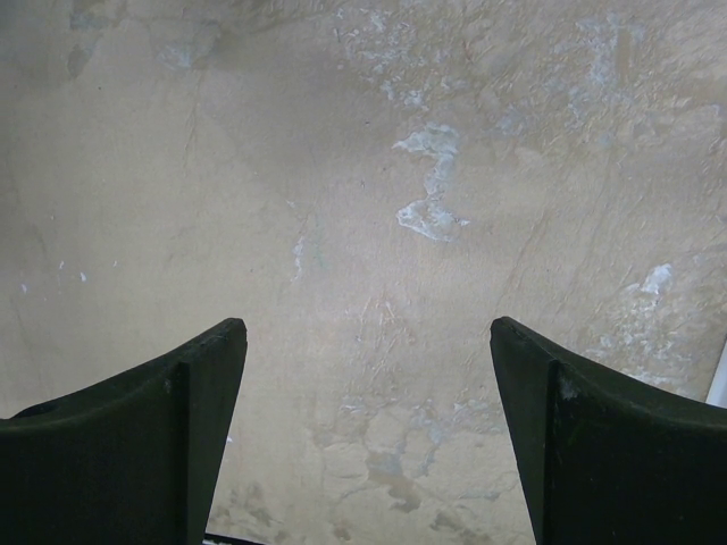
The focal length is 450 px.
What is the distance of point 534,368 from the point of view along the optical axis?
0.11 meters

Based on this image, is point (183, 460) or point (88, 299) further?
point (88, 299)

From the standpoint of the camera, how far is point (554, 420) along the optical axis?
9.7 cm

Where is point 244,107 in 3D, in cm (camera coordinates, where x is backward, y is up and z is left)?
(-25.1, 9.7, 7.1)

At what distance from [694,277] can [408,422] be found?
0.560 feet

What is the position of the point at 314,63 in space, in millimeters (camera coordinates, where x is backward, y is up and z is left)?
(-231, 112, 30)

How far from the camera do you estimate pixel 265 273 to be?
0.28 m

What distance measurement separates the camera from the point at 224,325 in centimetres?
13.5

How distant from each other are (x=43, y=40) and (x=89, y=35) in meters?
0.04

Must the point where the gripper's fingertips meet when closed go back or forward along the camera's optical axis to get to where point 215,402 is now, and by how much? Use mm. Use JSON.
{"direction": "back", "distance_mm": 29}

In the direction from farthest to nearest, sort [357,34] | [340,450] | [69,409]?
[340,450] > [357,34] > [69,409]

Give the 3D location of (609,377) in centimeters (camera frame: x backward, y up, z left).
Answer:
(-9.2, -2.1, -4.9)

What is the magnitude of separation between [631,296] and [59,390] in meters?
0.44

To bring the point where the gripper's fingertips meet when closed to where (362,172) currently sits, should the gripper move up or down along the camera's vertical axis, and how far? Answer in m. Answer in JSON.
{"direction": "up", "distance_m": 0.073}

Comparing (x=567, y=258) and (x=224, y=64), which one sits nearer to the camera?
(x=567, y=258)

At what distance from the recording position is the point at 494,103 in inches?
8.21

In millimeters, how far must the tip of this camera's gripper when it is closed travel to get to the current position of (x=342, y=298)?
117

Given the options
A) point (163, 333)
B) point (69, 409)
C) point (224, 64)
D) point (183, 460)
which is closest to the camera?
point (69, 409)

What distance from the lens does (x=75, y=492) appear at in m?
0.07

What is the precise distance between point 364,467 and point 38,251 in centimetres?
29.7

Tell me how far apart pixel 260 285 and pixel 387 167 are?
112 millimetres

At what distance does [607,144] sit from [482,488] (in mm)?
206

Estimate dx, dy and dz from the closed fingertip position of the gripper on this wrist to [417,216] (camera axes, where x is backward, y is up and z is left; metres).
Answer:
(-0.087, 0.049, -0.026)

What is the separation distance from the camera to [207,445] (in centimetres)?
11.5

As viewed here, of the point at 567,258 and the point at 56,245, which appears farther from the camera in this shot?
the point at 56,245

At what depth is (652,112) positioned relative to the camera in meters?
0.19

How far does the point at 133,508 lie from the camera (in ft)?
0.26
